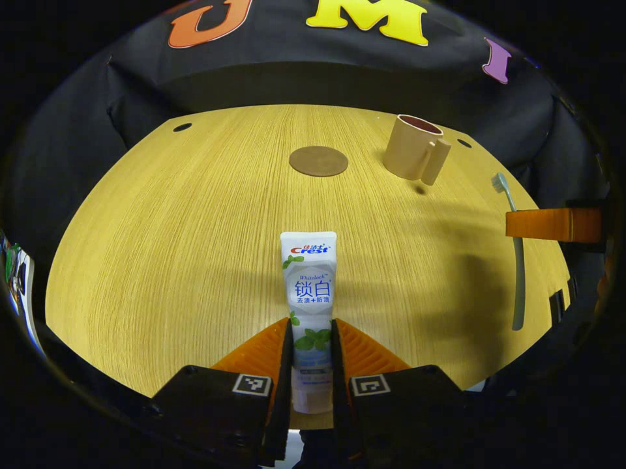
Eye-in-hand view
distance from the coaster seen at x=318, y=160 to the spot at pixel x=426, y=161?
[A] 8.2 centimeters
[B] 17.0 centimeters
B
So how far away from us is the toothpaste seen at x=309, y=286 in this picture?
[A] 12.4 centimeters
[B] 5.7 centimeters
A
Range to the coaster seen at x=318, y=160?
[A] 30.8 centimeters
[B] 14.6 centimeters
A
